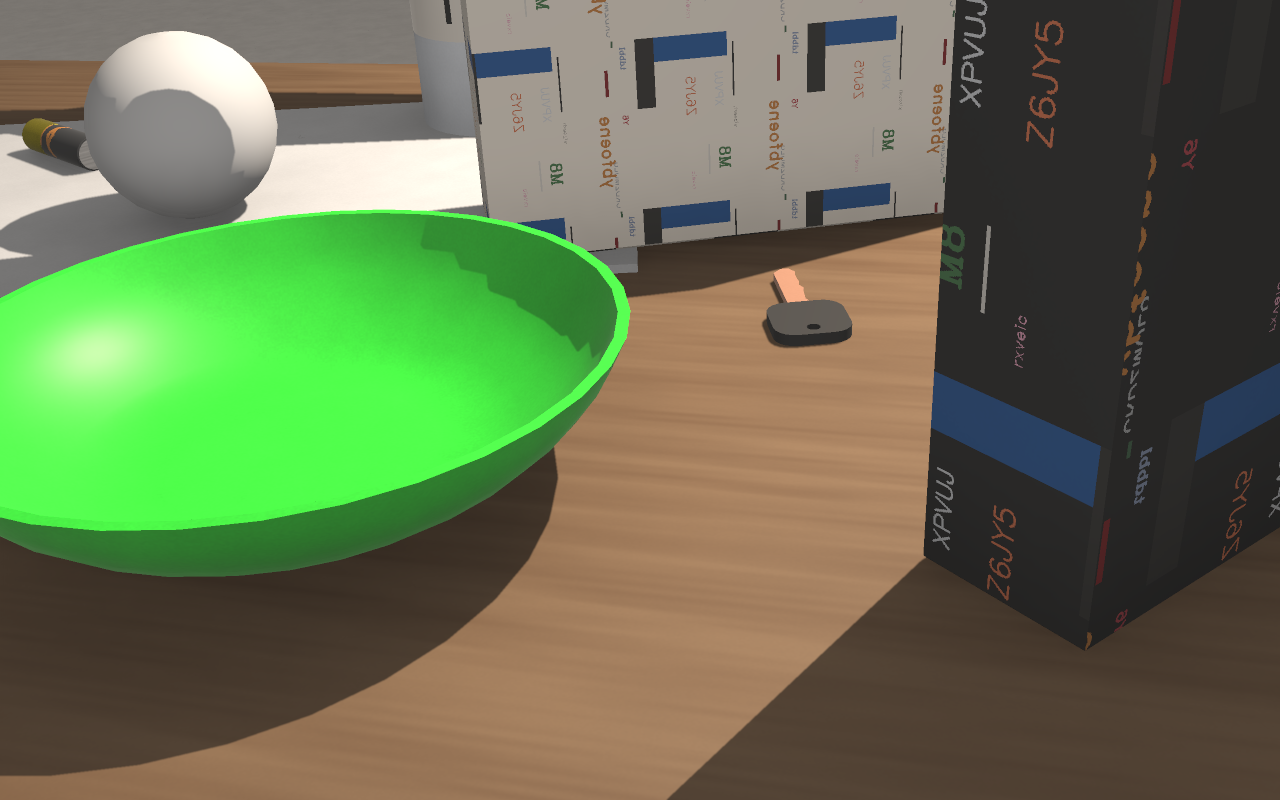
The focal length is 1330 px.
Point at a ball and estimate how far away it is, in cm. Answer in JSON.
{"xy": [180, 124], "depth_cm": 45.4}
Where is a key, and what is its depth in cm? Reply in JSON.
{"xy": [805, 316], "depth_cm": 39.0}
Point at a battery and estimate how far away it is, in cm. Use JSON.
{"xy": [58, 142], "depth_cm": 55.7}
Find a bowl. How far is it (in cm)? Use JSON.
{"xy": [291, 386], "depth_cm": 36.6}
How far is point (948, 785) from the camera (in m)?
0.227
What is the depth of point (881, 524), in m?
0.299
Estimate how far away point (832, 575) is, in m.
0.283
